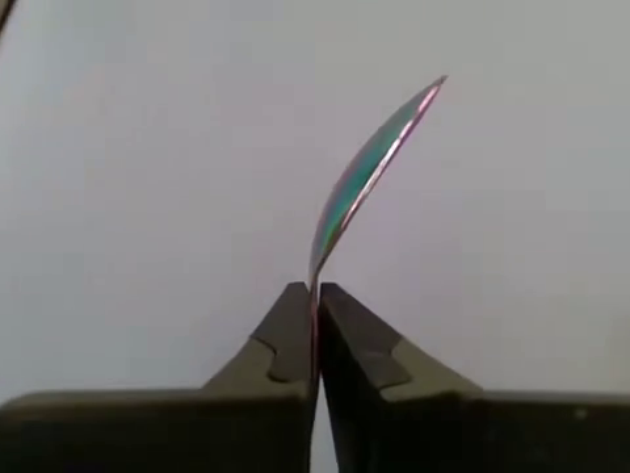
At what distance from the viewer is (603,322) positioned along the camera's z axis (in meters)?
0.18

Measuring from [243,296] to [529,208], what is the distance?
128 mm

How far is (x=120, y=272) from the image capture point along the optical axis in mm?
154

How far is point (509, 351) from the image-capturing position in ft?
0.55

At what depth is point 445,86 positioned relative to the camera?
0.21 metres

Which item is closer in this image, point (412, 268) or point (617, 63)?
point (412, 268)

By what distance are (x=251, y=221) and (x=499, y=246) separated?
0.10 metres

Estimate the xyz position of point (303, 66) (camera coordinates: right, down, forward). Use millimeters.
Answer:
(-6, -81, 204)

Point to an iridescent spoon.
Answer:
(369, 167)

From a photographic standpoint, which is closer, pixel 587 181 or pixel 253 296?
pixel 253 296

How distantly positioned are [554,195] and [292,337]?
0.17 metres

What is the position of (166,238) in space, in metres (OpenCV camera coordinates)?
(-0.058, 0.001, 0.162)

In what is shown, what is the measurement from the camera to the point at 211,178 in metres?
0.17

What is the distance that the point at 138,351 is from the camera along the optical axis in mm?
145

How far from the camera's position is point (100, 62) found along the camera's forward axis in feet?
0.61

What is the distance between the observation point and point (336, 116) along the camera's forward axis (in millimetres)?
196

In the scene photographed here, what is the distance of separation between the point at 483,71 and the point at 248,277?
156mm

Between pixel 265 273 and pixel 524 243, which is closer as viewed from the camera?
pixel 265 273
